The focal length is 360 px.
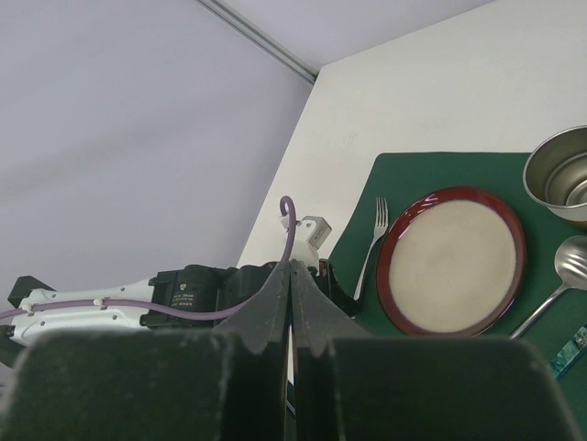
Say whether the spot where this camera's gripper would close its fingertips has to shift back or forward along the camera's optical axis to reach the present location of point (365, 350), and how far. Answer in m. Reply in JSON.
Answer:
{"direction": "back", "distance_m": 0.116}

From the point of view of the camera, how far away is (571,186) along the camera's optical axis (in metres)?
0.347

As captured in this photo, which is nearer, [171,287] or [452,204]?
[171,287]

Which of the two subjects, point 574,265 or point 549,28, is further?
point 549,28

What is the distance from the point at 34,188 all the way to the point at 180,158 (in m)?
0.323

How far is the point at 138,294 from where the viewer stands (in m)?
0.393

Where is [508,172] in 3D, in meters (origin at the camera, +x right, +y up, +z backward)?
(0.262, 0.065, -0.434)

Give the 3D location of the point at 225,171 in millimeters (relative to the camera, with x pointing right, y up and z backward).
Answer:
(-190, 147, -979)

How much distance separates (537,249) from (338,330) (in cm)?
38.7

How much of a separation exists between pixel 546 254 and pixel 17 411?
441mm

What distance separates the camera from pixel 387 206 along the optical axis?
579mm

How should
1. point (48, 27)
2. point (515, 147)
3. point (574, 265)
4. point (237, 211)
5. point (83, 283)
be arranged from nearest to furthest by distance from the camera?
point (574, 265) < point (515, 147) < point (48, 27) < point (83, 283) < point (237, 211)

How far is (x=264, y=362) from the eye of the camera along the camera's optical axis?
4.3 cm

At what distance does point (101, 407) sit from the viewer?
0.030 meters

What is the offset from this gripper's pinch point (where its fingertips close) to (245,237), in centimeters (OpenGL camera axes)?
(-14.1, -1.8, -89.2)

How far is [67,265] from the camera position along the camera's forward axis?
83.1cm

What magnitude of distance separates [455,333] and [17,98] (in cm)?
91.3

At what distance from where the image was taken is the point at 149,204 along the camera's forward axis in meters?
0.897

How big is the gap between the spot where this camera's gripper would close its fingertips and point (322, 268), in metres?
0.319

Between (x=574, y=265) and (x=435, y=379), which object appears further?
(x=574, y=265)

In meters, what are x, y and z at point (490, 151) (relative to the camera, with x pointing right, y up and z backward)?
(0.257, 0.097, -0.467)

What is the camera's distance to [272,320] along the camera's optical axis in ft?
0.280

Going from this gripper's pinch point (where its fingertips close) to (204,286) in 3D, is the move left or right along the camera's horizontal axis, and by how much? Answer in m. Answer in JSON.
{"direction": "left", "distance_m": 0.096}

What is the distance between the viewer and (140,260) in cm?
91.0

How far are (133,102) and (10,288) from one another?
0.499 m

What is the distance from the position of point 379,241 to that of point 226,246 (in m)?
0.560

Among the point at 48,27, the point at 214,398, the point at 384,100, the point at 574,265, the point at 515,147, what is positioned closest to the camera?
the point at 214,398
